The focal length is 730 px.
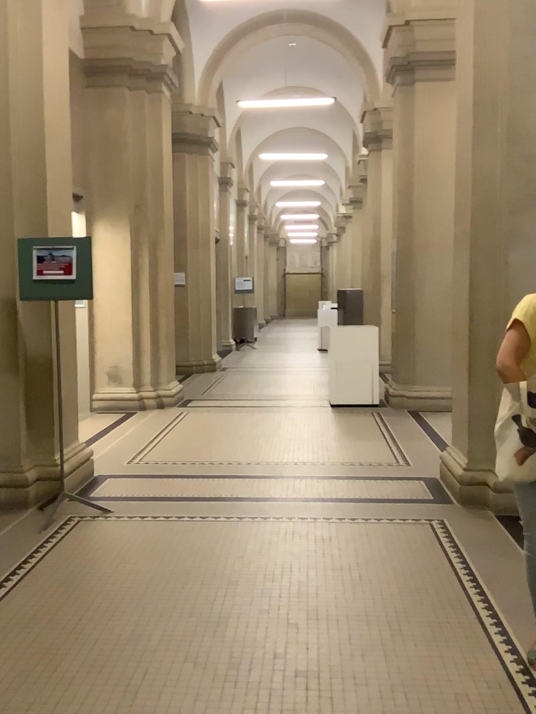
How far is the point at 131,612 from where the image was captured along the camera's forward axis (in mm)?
3323

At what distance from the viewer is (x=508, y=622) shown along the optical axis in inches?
126

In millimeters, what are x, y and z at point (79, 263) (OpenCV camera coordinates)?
(-1206, -599, 4637)

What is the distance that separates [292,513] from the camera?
466cm

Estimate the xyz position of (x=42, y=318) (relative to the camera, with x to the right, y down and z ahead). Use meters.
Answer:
(-1.46, -0.25, 4.69)

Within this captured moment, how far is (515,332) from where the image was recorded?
2778 mm

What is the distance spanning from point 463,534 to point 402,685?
5.56ft

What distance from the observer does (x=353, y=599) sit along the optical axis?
3435 mm

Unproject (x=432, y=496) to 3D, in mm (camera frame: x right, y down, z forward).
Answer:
(1115, 943, 4951)

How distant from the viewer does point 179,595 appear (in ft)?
11.5

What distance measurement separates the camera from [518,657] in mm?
2903

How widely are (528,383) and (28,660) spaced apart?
87.3 inches

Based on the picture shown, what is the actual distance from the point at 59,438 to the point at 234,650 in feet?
7.49

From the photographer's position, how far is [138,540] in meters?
4.23

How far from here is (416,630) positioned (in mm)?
3133

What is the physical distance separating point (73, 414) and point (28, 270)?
1.00 metres
